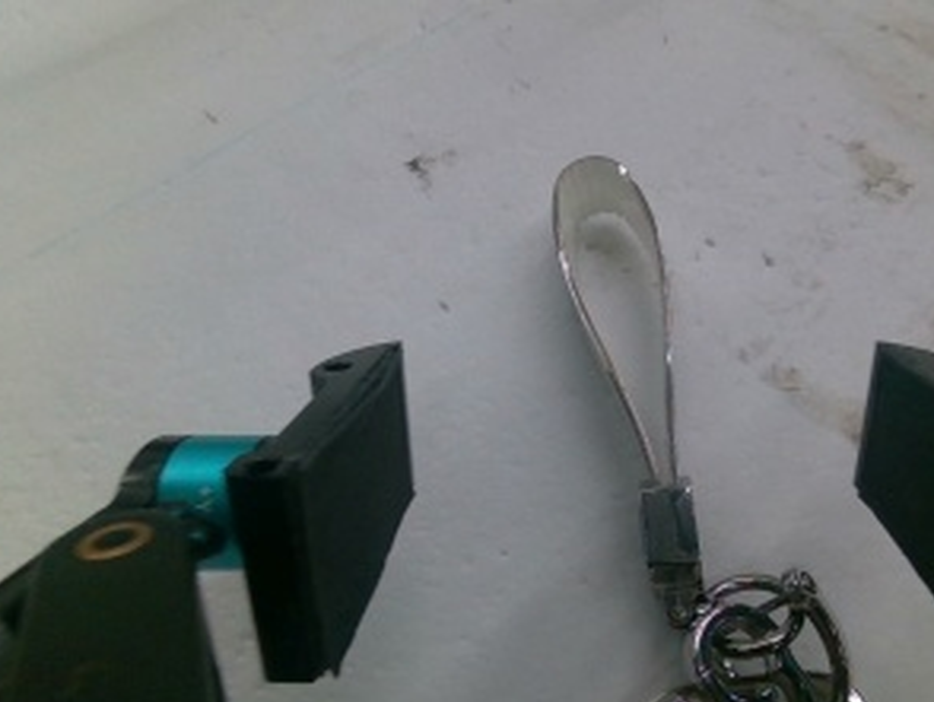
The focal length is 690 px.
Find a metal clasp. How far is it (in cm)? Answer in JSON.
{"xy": [671, 535], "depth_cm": 11.2}
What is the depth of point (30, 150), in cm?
17.0
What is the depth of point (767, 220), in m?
0.166
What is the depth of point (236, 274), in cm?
15.2
